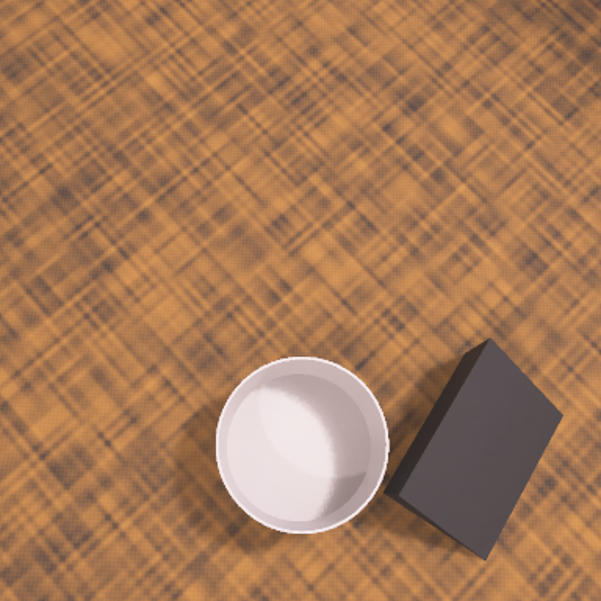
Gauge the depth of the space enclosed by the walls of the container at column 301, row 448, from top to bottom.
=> 4 centimetres
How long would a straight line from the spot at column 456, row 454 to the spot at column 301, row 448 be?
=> 7 centimetres
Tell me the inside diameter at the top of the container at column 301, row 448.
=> 7 centimetres
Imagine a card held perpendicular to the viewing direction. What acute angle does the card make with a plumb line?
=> 75 deg
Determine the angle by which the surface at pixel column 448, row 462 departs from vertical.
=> 54 deg
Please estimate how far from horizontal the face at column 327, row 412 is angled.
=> 0 deg
